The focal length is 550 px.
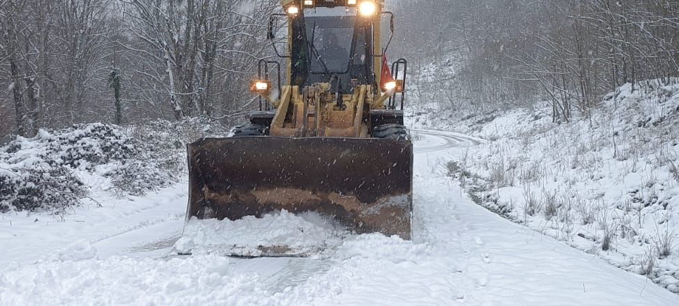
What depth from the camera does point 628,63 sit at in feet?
53.9

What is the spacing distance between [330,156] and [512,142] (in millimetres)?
12987

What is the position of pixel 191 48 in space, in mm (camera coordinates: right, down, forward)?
(-5372, -3767, 19637)

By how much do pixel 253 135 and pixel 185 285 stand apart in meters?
3.50

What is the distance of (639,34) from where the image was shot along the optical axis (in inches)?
597

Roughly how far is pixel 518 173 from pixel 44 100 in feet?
55.2

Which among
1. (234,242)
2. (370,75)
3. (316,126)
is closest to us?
(234,242)

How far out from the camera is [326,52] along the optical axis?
867 centimetres

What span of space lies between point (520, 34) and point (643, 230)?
36897mm

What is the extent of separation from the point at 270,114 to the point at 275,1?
13.7 meters

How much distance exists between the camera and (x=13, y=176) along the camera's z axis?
828 centimetres

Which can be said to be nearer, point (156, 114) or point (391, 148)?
point (391, 148)

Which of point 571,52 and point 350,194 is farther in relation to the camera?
point 571,52

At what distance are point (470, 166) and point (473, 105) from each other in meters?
27.9

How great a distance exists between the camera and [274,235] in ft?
19.9

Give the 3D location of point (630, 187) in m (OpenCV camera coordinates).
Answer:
(4.14, 0.52, 8.59)

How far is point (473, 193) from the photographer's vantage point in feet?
36.3

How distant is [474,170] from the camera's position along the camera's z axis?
14.2 metres

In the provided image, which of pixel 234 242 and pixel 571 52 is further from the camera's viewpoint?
pixel 571 52

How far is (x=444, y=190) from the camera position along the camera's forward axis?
11126 mm

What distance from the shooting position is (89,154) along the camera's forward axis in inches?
473

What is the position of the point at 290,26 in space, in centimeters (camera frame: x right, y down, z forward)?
(-78, -194, 858)

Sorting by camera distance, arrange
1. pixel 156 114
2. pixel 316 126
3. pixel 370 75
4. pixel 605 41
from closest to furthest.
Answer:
1. pixel 316 126
2. pixel 370 75
3. pixel 605 41
4. pixel 156 114
